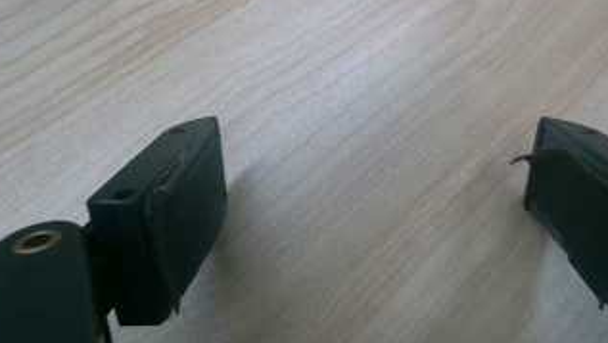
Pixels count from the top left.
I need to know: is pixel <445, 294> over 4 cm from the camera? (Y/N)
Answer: Y
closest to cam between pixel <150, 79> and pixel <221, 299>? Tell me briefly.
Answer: Looks like pixel <221, 299>.
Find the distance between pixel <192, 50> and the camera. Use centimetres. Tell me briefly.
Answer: Roughly 12.5 cm from the viewpoint.
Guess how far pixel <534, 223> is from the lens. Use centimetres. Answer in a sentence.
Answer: It's 9.8 cm away.
